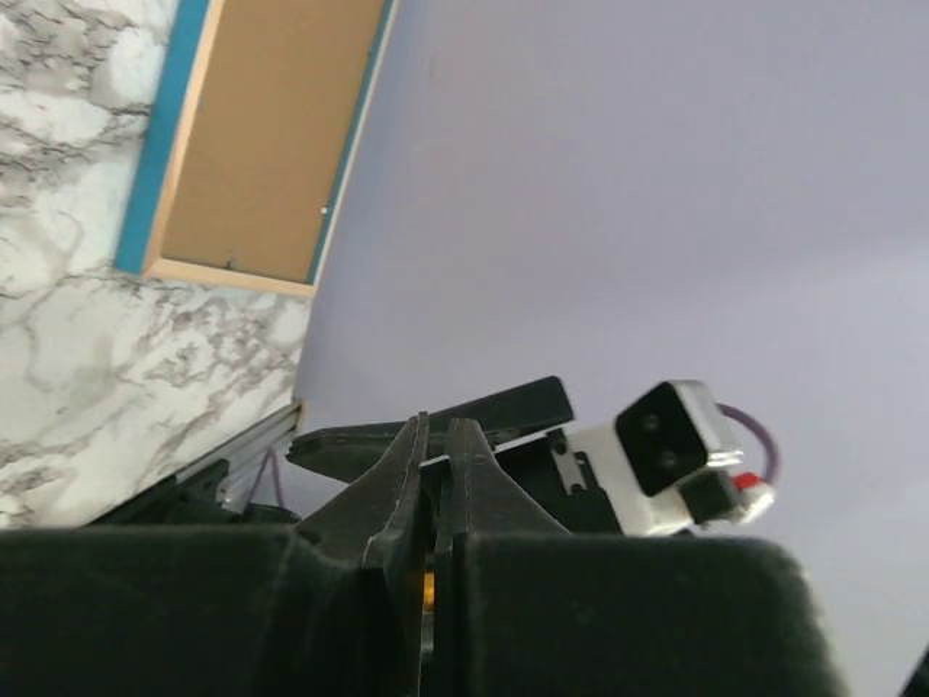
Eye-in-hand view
What is the remaining forward travel for the fingers to reach the brown backing board at (256, 170)? 369 millimeters
In this wrist-cam shot, is the brown backing board at (256, 170) right of the fingers? Yes or no? no
